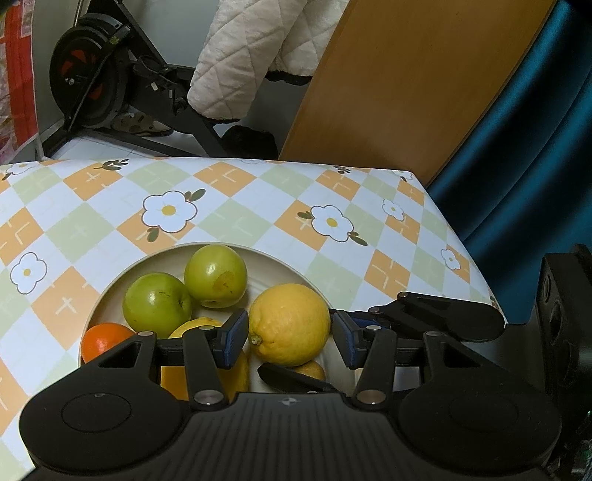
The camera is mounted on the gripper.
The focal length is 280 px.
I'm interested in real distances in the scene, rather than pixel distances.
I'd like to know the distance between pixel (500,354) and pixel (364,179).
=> 342 mm
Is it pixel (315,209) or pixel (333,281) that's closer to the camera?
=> pixel (333,281)
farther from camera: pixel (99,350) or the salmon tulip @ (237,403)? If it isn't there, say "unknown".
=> unknown
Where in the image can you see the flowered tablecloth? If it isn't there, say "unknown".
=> (259,207)
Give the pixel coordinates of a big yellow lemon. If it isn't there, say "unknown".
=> (290,324)
